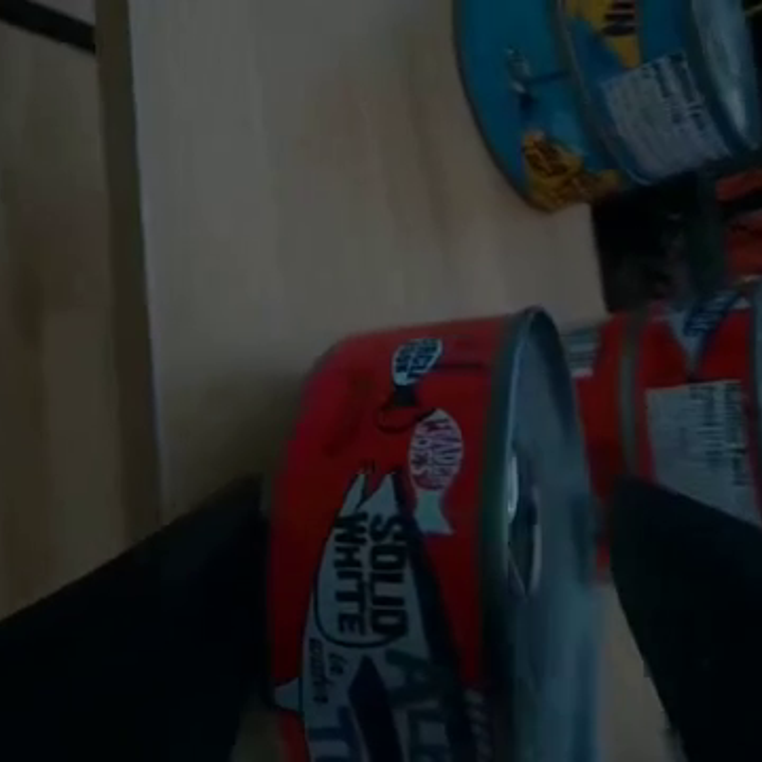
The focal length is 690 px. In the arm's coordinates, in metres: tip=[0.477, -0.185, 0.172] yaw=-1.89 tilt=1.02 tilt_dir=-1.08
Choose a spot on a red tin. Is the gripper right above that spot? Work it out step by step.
Red tin: at (405, 555)
Going straight down, the gripper lands at: (2, 548)
Gap right in the picture: about -0.021 m (measured parallel to the ground, though from here the point appears right of the landing spot)
Gap up in the picture: about -0.010 m
Picture right, in the arm's axes = (cos(yaw), sin(yaw)) = (cos(-1.89), sin(-1.89)) = (-0.314, -0.949)
Picture up, in the arm's axes = (-sin(yaw), cos(yaw)) = (0.949, -0.314)
Move = gap right * picture right + gap up * picture up = -0.021 * (-0.314, -0.949) + (-0.010) * (0.949, -0.314) = (-0.003, 0.023) m
Goal = tip + move = (0.477, -0.185) + (-0.003, 0.023) = (0.474, -0.162) m
Distance to move = sqrt((-0.003)^2 + 0.023^2) = 0.023 m
Lined up (within 0.02 m)? 0.023 >= 0.02, so no
